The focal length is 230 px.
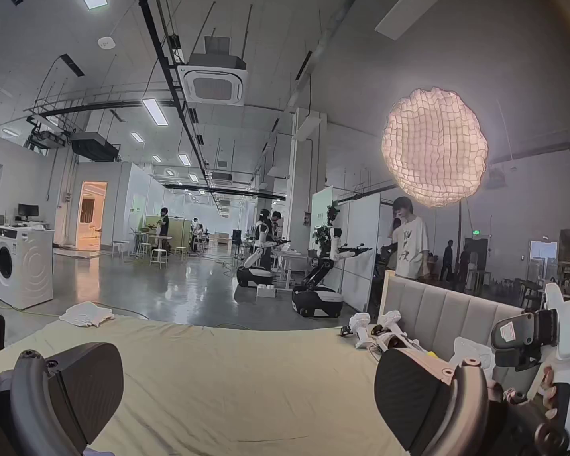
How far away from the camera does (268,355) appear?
905mm

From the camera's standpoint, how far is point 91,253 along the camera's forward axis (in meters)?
4.542

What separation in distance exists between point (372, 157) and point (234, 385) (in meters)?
8.421

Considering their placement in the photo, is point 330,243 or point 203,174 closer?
point 330,243

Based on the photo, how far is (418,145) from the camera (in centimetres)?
136.6

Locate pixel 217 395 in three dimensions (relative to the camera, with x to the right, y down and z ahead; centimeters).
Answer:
(-19.6, 53.2, 56.4)

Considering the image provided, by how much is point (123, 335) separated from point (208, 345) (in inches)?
16.19

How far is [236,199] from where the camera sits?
290.40 inches

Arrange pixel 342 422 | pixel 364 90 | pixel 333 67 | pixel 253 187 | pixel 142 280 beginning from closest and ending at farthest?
1. pixel 342 422
2. pixel 142 280
3. pixel 333 67
4. pixel 364 90
5. pixel 253 187

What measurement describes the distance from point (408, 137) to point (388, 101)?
5.110m

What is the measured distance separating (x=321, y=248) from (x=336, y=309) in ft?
2.842

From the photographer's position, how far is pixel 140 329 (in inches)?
34.85

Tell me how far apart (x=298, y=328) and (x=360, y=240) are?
1.698 meters

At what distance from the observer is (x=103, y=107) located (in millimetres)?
3449

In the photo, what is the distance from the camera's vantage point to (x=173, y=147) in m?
6.812

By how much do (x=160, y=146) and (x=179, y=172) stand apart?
46.16 inches

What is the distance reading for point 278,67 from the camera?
4630 millimetres

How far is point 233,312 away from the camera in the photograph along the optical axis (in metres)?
2.743

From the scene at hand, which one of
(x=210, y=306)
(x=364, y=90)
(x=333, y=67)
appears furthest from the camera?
(x=364, y=90)

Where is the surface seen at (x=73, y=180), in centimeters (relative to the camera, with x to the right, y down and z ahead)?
(-664.1, -168.9, 493.0)

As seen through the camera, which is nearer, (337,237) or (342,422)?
(342,422)

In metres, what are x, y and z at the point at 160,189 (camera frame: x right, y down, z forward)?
(-4.183, -1.382, 6.797)

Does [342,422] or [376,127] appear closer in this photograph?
[342,422]
